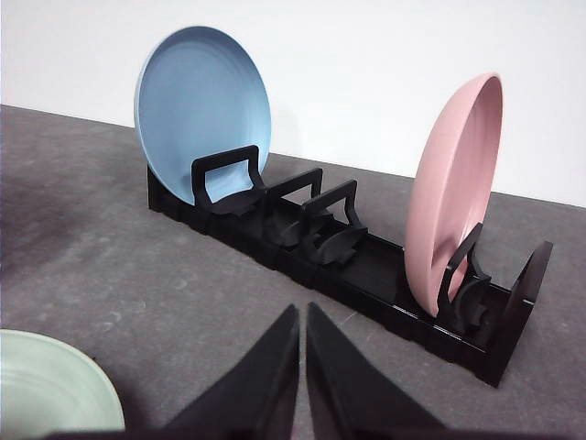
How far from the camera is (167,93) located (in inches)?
17.47

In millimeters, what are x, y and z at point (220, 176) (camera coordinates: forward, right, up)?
(512, -99, 53)

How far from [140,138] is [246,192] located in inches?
5.96

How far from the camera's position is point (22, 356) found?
25.6 cm

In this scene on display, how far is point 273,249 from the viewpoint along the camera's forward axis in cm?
40.6

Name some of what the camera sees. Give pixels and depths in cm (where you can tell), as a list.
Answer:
- pink plate (453, 192)
- green plate (46, 386): 24.9 cm
- rack (366, 266): 43.5 cm
- blue plate (202, 102): 49.1 cm

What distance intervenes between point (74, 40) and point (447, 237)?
715mm

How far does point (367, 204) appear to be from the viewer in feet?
1.958

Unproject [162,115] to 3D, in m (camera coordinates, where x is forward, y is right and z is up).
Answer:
(0.443, -0.147, 0.111)

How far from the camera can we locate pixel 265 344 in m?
0.095

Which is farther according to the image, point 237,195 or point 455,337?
point 237,195

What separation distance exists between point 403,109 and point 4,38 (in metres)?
0.732

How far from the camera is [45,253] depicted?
38.8 centimetres

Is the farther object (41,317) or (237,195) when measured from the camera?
(237,195)

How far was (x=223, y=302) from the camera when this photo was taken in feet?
1.178

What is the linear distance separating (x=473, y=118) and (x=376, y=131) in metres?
0.336

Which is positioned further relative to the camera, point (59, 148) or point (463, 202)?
point (59, 148)

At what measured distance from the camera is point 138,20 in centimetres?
69.7
